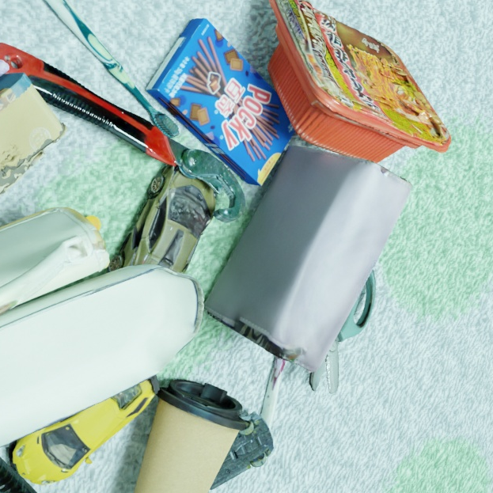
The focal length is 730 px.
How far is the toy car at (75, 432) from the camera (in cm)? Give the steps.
Opposite edges: (9, 456), (158, 386)
True span ≈ 15.4 cm
Apparent span = √((158 - 9)² + (456 - 386)²) = 165 px
Depth = focal length × true span / apparent span = 730 × 15.4 / 165 = 68.1 cm
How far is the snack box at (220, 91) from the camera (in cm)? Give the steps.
Opposite edges: (170, 48), (282, 152)
True span ≈ 14.9 cm
Apparent span = √((282 - 170)² + (152 - 48)²) = 153 px
Depth = focal length × true span / apparent span = 730 × 14.9 / 153 = 71.1 cm
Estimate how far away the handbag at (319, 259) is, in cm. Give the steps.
Opposite edges: (360, 158), (261, 346)
True span ≈ 20.6 cm
Apparent span = √((360 - 261)² + (346 - 158)²) = 212 px
Depth = focal length × true span / apparent span = 730 × 20.6 / 212 = 70.9 cm
